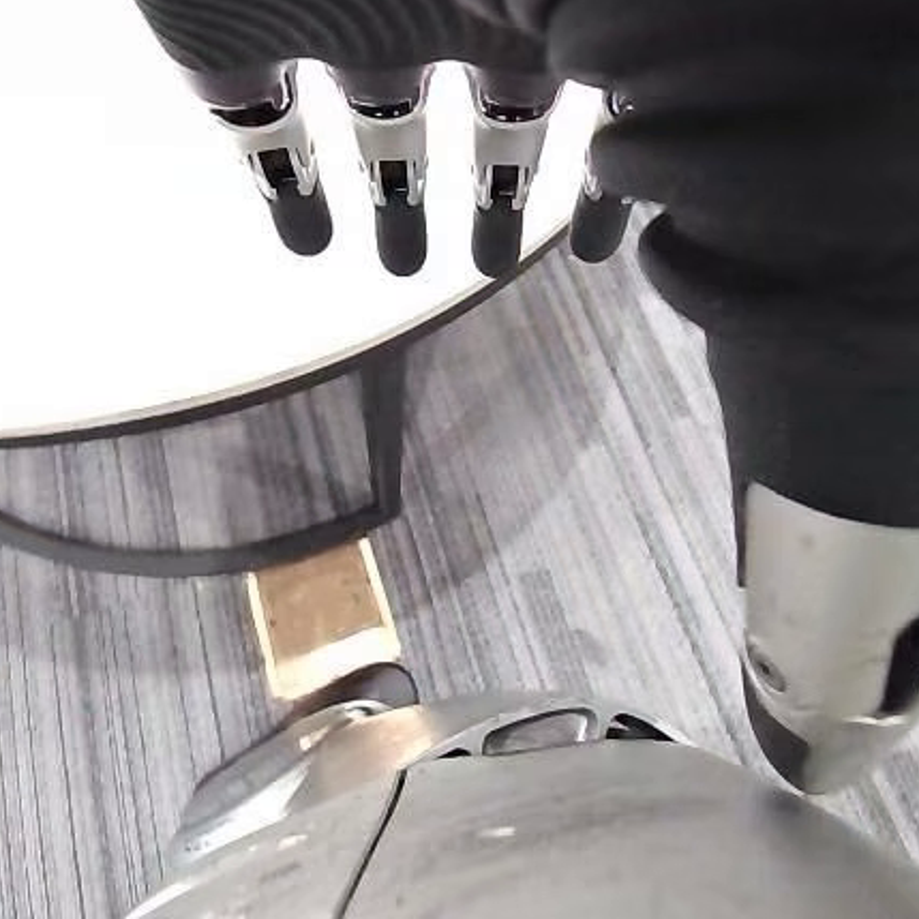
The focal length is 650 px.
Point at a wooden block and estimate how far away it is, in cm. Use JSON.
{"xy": [322, 613], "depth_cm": 55.6}
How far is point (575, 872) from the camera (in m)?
0.17
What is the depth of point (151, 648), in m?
0.60
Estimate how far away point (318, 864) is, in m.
0.19
